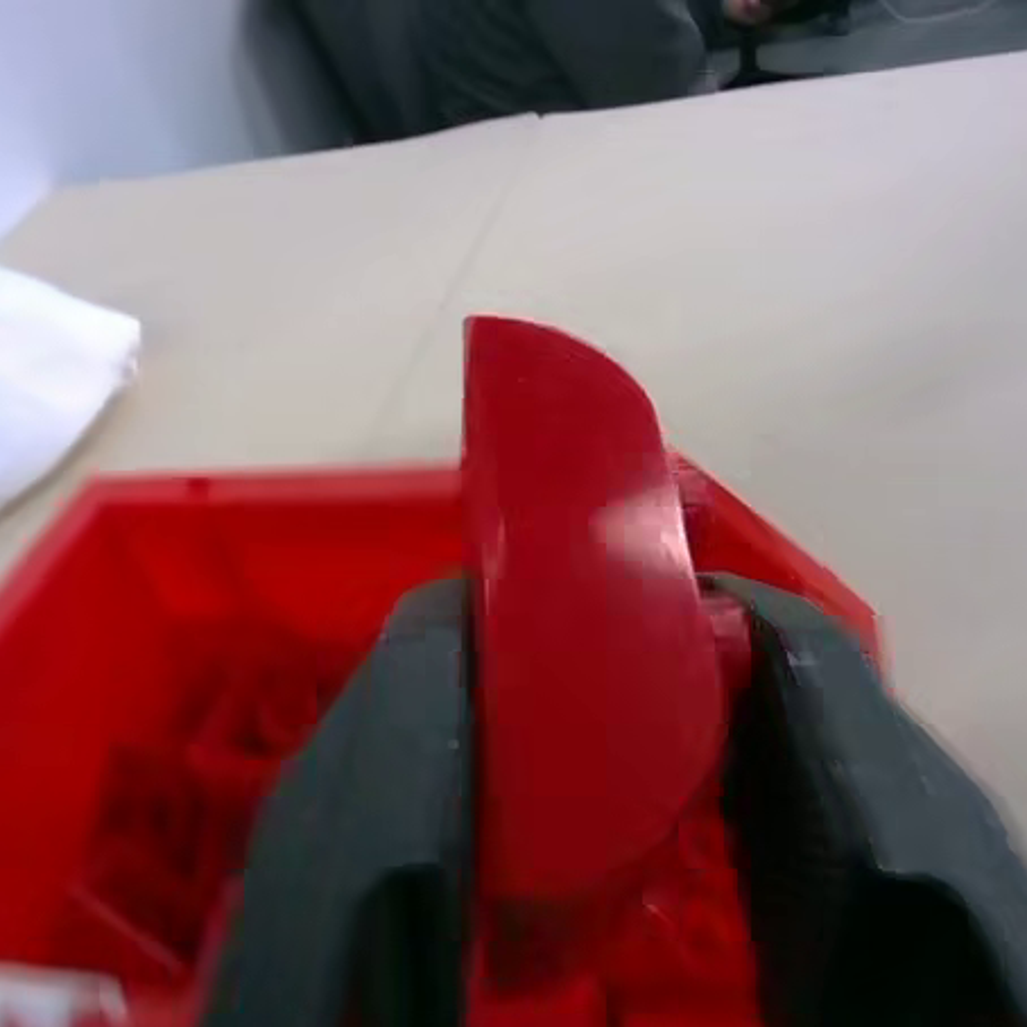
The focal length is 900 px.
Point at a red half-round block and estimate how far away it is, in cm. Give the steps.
Pixel: (566, 634)
Opposite edges: (477, 617), (707, 607)
Size in pixels = √((707 - 477)² + (617 - 607)²) = 230 px
Real size ≈ 1.9 cm
Distance from the camera = focal length × real size / size in pixels = 900 × 1.9 / 230 = 7.4 cm
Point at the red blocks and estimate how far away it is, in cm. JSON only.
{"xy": [152, 840], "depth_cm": 20.6}
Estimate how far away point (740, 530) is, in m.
0.173
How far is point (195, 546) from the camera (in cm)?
21.8
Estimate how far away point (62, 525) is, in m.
0.220
